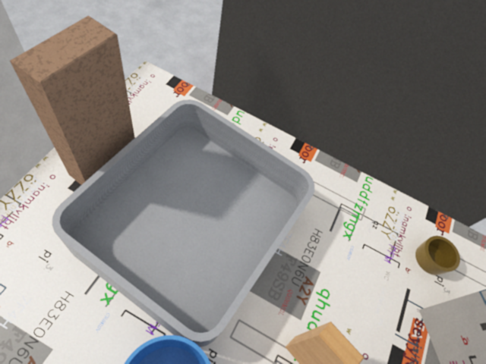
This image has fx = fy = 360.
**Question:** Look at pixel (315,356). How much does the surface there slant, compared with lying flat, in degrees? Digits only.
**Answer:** 90

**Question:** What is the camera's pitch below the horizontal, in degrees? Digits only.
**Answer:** 59

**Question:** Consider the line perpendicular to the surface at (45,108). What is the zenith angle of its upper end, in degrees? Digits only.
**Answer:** 90

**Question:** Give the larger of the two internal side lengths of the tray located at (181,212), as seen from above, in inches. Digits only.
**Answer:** 6.0

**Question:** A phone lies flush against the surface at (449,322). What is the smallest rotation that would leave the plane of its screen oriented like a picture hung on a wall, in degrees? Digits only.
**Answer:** 0

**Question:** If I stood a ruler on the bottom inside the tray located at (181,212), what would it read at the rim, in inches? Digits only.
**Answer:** 1.5

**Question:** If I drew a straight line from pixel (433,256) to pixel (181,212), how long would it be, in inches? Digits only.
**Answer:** 9.3

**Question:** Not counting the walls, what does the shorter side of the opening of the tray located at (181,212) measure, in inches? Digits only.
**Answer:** 5.4

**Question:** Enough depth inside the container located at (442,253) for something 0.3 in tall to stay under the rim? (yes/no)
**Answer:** Yes.

